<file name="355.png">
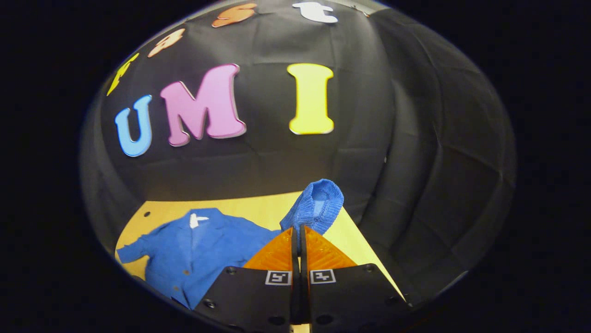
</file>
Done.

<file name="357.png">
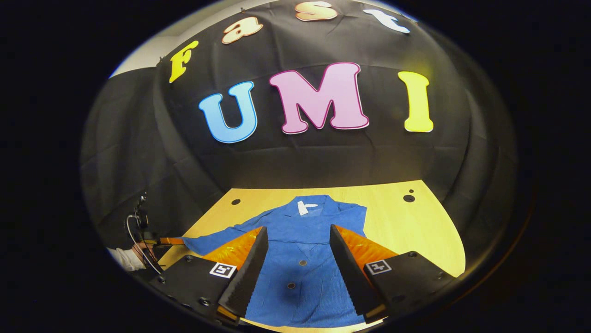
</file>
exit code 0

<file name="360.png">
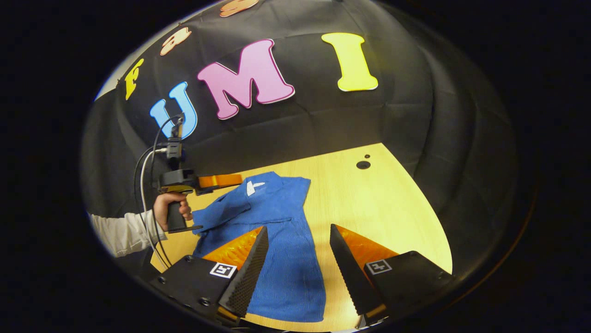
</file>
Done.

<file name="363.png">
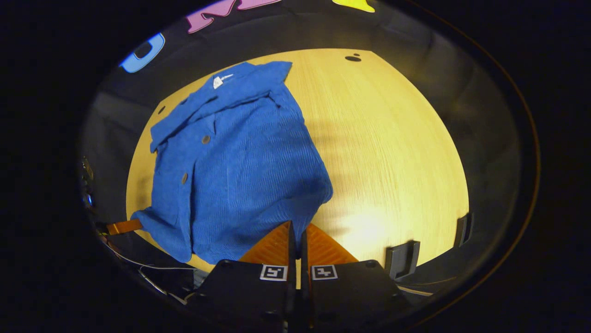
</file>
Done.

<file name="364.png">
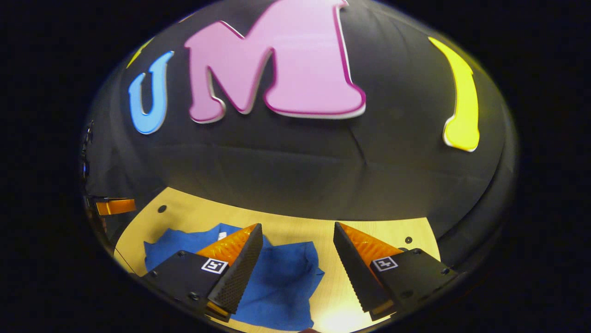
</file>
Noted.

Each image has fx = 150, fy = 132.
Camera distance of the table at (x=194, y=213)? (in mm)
432mm.
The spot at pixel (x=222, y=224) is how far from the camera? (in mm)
385mm.
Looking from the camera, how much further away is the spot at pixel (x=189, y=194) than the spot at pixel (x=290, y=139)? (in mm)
254mm.
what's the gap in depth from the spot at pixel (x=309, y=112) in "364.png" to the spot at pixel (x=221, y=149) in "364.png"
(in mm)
98mm.
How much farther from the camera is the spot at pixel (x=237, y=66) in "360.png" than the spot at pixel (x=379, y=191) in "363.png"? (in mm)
208mm.
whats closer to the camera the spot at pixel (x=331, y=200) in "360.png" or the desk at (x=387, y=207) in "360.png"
The desk at (x=387, y=207) in "360.png".
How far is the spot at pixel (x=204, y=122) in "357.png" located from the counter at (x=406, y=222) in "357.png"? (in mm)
1066mm.
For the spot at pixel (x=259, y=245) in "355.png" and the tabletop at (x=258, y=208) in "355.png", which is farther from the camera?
The tabletop at (x=258, y=208) in "355.png".
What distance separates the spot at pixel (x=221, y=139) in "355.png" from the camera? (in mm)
485mm.
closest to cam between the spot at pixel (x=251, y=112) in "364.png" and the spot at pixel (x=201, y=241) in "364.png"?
The spot at pixel (x=251, y=112) in "364.png".
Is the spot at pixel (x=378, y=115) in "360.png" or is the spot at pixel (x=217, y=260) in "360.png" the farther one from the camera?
The spot at pixel (x=378, y=115) in "360.png".
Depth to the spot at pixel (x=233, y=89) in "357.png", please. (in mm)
557mm.
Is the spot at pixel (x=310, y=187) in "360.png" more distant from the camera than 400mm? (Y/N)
Y.
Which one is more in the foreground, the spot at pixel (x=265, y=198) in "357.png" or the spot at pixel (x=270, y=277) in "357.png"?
The spot at pixel (x=270, y=277) in "357.png".
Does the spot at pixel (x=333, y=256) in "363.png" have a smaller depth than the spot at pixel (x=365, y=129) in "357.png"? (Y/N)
Y.
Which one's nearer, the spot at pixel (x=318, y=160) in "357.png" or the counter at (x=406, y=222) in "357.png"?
The counter at (x=406, y=222) in "357.png".
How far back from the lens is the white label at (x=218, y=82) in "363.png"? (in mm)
385mm.
